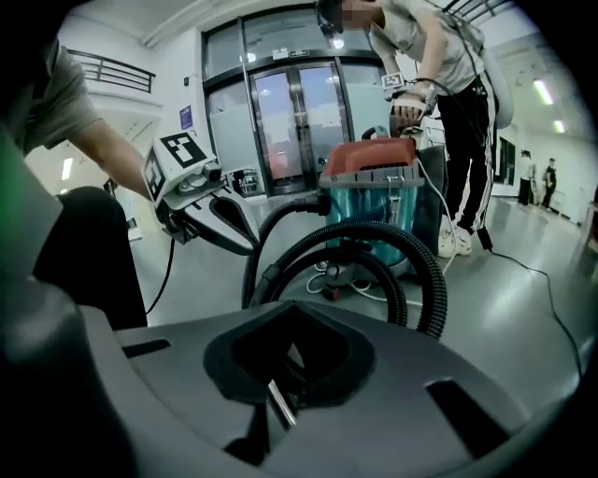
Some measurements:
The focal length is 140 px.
depth reading for the spot at x=291, y=104 (cm)	204
distance from camera to the spot at x=227, y=305 (cm)	47
the spot at x=266, y=174 or the spot at x=177, y=189 farther away	spot at x=266, y=174
distance from camera to the spot at x=362, y=190 (cm)	33
range to the spot at x=183, y=129 (cm)	197
